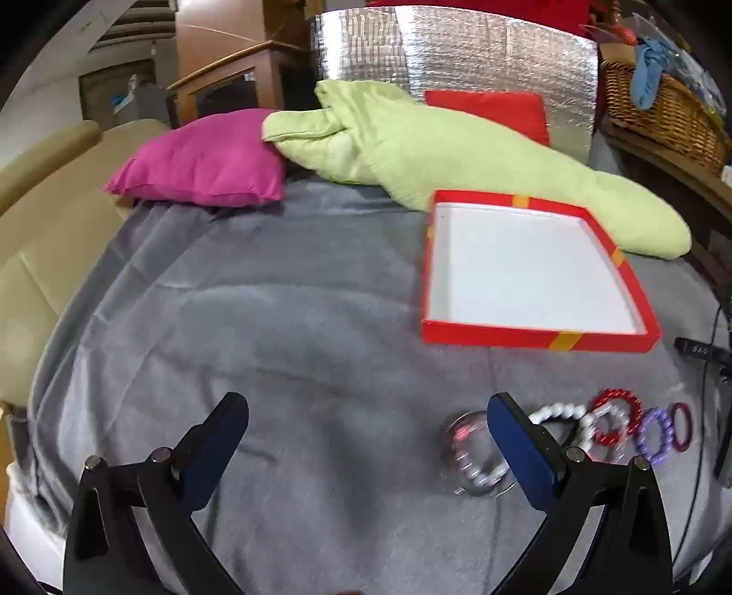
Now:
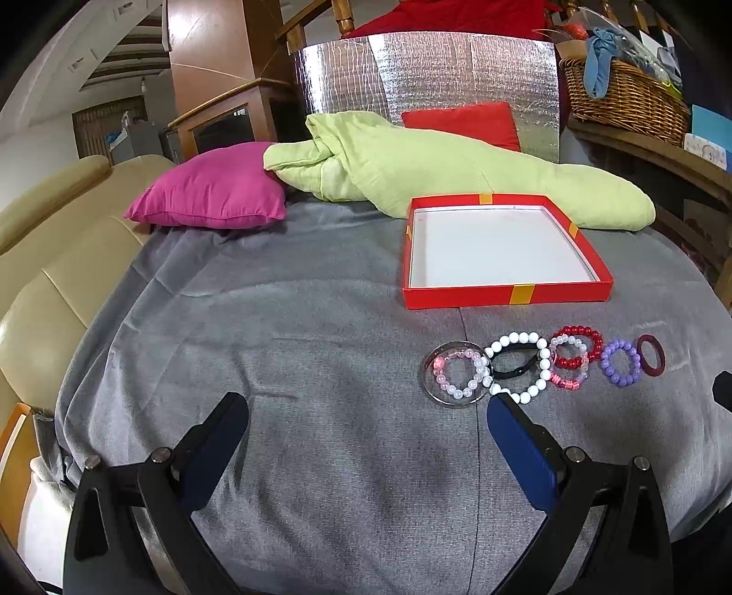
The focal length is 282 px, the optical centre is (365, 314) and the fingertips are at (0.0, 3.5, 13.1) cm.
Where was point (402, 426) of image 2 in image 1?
[407, 517]
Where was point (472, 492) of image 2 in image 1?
[478, 588]
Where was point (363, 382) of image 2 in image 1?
[361, 453]
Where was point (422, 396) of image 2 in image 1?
[434, 478]
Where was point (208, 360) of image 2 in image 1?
[175, 383]
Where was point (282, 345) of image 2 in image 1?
[261, 379]
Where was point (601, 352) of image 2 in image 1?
[639, 425]
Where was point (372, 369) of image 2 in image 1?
[374, 434]
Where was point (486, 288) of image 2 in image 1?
[523, 330]
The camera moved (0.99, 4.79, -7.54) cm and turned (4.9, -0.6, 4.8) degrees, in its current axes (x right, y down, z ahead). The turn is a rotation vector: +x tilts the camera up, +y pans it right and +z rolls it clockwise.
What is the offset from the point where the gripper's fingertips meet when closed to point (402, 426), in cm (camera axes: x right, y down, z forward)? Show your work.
In image 1: (407, 517)
Lens distortion: too large to triangulate
Depth by eye: about 20.5 cm
Right of the camera: about 2.9 cm
Down from the camera: about 8.7 cm
Offset = (right, down, depth) - fingertips = (2.9, 8.7, 20.5) - (0.0, 3.5, 13.1) = (2.9, 5.2, 7.4) cm
Between the fingers? no
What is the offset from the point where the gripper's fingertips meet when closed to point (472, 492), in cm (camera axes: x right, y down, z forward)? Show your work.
In image 1: (478, 588)
Lens distortion: too large to triangulate
Depth by eye: about 15.7 cm
Right of the camera: about 7.4 cm
Down from the camera: about 12.4 cm
Offset = (right, down, depth) - fingertips = (7.4, 12.4, 15.7) - (0.0, 3.5, 13.1) = (7.4, 8.9, 2.6) cm
Between the fingers? no
